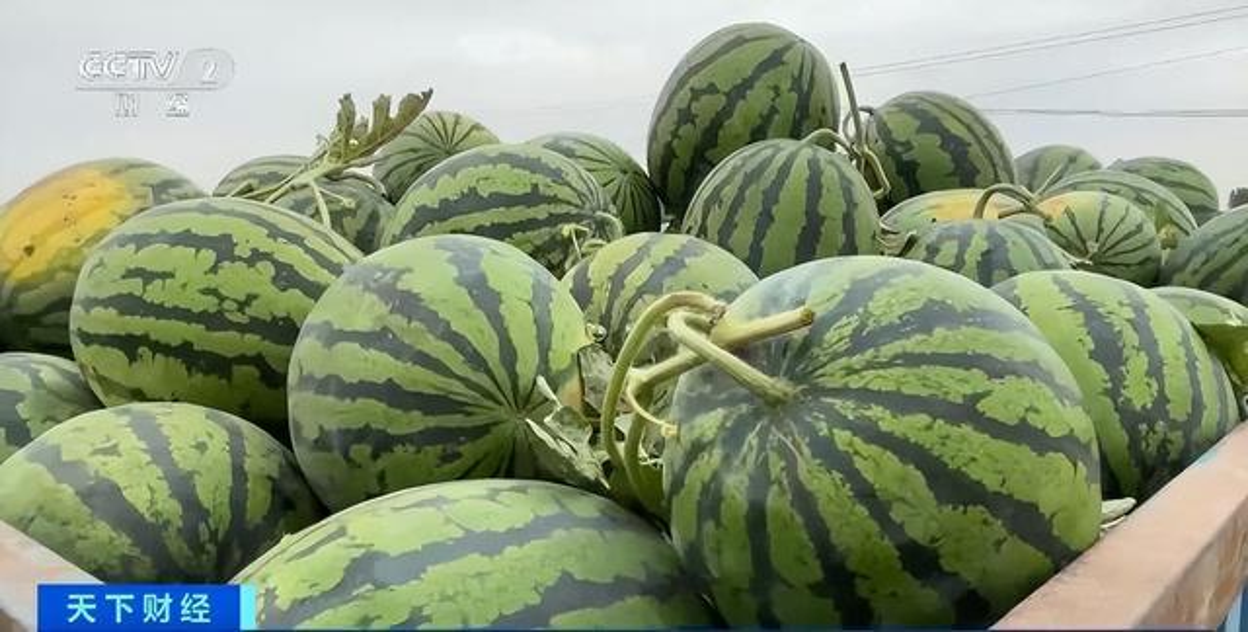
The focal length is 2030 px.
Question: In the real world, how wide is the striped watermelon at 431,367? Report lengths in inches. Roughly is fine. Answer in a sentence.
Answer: Measured across, the striped watermelon at 431,367 comes to 8 in.

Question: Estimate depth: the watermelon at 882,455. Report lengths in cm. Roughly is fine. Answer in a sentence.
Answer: The watermelon at 882,455 is at a depth of 101 cm.

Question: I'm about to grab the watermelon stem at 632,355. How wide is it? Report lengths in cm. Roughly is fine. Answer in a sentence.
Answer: Measured across, the watermelon stem at 632,355 comes to 1 cm.

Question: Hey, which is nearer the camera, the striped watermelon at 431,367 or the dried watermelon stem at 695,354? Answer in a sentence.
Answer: Comparing how far the striped watermelon at 431,367 and the dried watermelon stem at 695,354 are from the camera, the nearer is the dried watermelon stem.

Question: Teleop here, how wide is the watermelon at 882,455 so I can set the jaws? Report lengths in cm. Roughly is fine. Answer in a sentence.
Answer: Width-wise, the watermelon at 882,455 comes in at 22 cm.

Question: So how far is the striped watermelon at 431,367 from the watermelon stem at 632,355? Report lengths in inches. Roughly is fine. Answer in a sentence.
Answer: The real-world distance between the striped watermelon at 431,367 and the watermelon stem at 632,355 is approximately 10 in.

